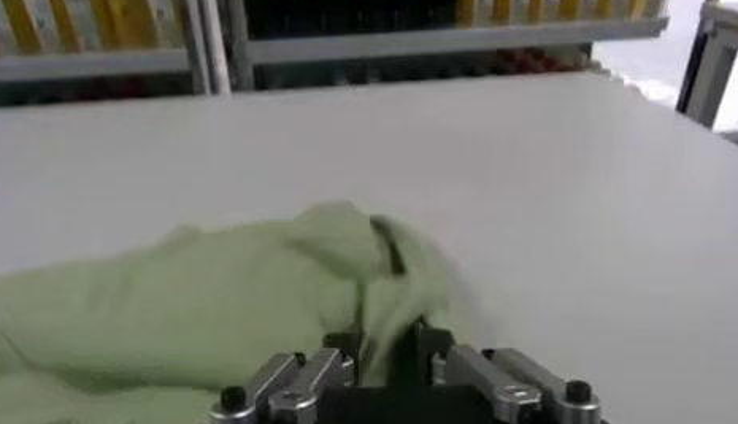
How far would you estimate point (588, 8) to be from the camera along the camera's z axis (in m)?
1.088

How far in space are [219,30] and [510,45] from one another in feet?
1.920

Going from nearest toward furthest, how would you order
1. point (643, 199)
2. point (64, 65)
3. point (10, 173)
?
point (643, 199), point (10, 173), point (64, 65)

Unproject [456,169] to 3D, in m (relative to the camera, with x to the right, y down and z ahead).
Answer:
(0.066, -0.032, 0.394)

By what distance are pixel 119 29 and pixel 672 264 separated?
3.430 ft

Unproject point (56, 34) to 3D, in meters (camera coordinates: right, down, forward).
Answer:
(-0.592, -0.336, 0.989)

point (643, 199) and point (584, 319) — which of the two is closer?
point (584, 319)

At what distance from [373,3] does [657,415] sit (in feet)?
3.222

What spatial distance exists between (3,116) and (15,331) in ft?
1.192

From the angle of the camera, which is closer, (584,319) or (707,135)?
(584,319)

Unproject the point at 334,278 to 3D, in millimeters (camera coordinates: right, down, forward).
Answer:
(-18, 35, 272)

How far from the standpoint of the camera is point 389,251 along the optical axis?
0.283 m

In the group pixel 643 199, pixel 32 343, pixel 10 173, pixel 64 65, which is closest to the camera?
pixel 32 343

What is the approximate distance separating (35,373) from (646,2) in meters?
1.257

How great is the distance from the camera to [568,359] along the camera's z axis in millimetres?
227

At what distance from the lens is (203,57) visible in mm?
920

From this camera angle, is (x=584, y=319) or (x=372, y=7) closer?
(x=584, y=319)

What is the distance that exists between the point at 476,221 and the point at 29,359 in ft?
0.809

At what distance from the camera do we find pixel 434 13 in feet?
3.516

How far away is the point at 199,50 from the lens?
3.013ft

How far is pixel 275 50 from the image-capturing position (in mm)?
1025

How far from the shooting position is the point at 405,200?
35.3cm

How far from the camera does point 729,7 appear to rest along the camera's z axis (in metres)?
0.917
